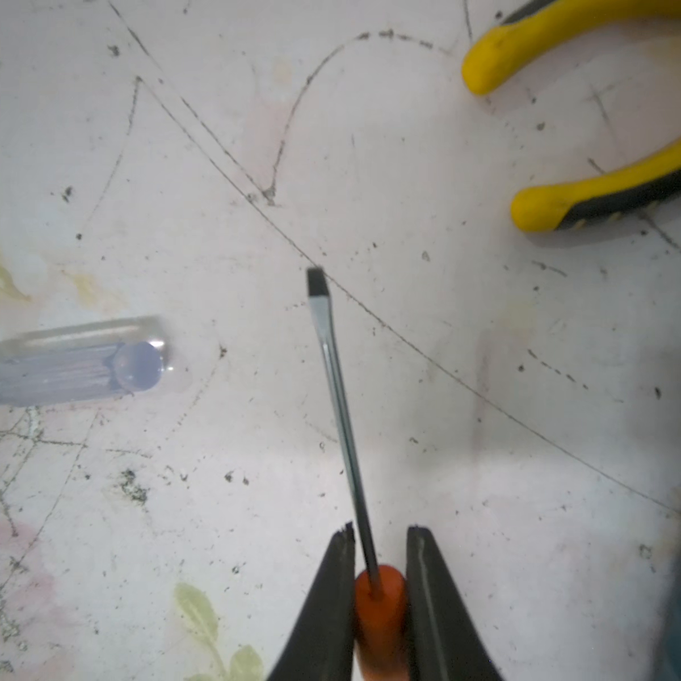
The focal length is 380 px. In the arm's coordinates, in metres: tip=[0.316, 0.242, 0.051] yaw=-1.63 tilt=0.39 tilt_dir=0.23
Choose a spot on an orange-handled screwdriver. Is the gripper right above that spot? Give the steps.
Orange-handled screwdriver: pixel (378, 596)
Going straight down, the gripper lands at: (391, 481)
Gap right in the image ≈ 0.003 m
Gap up in the image ≈ 0.008 m (as if seen from straight overhead; perspective puts the point's pixel below the landing spot)
Image right, in the arm's axes = (cos(yaw), sin(yaw)) = (cos(-1.63), sin(-1.63)) = (-0.059, -0.998)
Image up, in the arm's axes = (-sin(yaw), cos(yaw)) = (0.998, -0.059)
Move = gap right × image right + gap up × image up = 0.003 × (-0.059, -0.998) + 0.008 × (0.998, -0.059) = (0.008, -0.003) m
New position = tip + move = (0.316, 0.242) + (0.008, -0.003) = (0.324, 0.239) m
Length of the move = √(0.008² + (-0.003)²) = 0.009 m
Lined up (within 0.02 m)? 0.009 < 0.02, so yes
